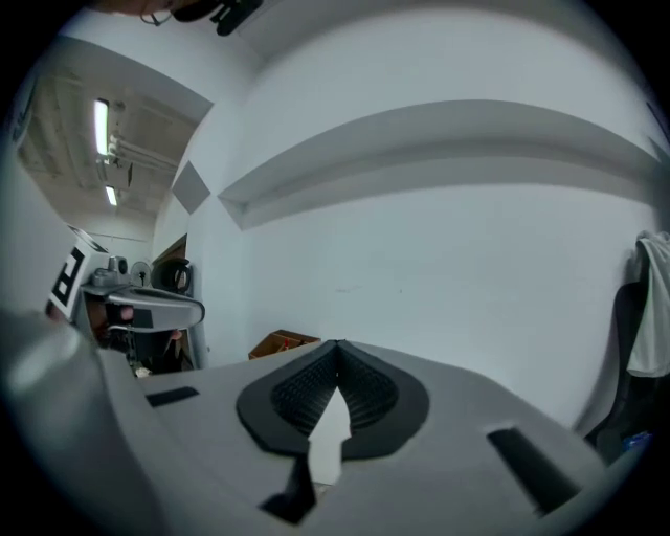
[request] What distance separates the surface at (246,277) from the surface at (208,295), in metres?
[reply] Estimated: 0.20 metres.
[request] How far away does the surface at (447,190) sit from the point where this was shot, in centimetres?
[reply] Looks like 37 centimetres.
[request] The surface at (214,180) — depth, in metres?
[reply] It's roughly 0.61 metres from the lens.
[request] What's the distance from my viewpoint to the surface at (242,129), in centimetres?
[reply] The depth is 60 centimetres.
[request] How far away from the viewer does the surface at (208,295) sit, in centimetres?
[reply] 59 centimetres or so.
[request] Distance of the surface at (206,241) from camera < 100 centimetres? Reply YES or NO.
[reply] YES.
